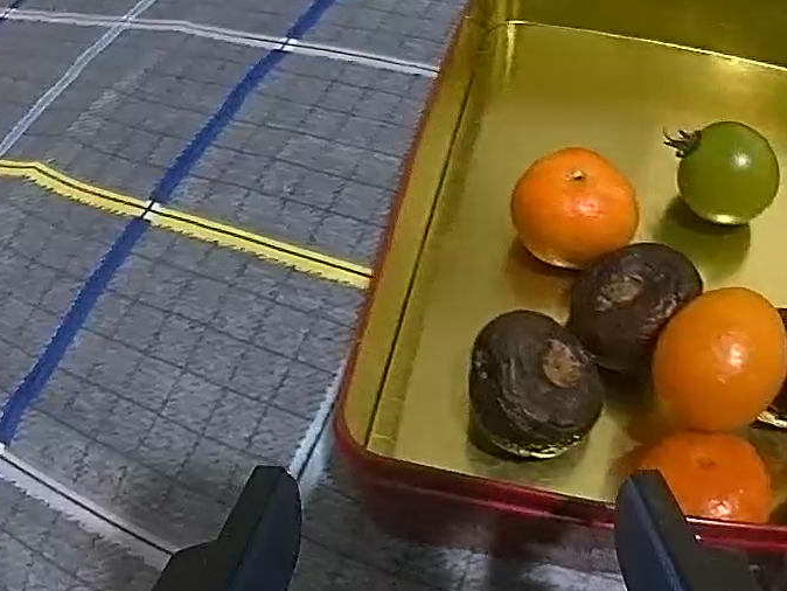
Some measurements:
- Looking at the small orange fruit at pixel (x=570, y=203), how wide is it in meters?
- That'd be about 0.038 m.
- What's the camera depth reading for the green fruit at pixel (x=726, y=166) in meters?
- It's 0.225 m away.
